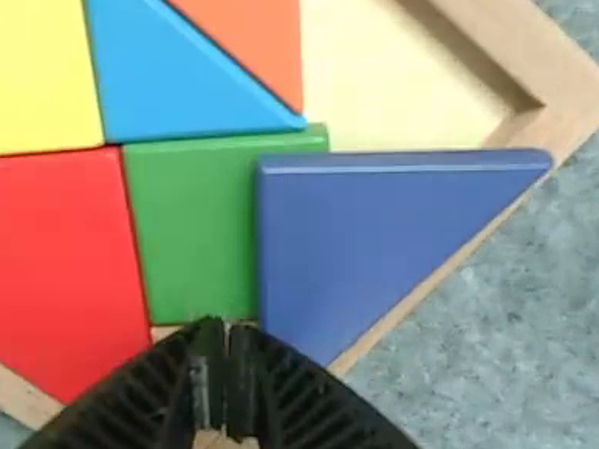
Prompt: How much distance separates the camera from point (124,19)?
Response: 11.1 cm.

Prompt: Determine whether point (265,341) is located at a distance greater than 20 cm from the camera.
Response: No.

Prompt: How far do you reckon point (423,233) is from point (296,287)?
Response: 2.4 cm.

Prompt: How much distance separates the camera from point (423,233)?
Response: 12.0 cm.

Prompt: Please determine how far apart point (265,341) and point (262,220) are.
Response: 2.0 cm.

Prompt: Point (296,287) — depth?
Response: 12.2 cm.

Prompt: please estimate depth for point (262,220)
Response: 11.7 cm.

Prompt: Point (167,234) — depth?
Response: 12.3 cm.

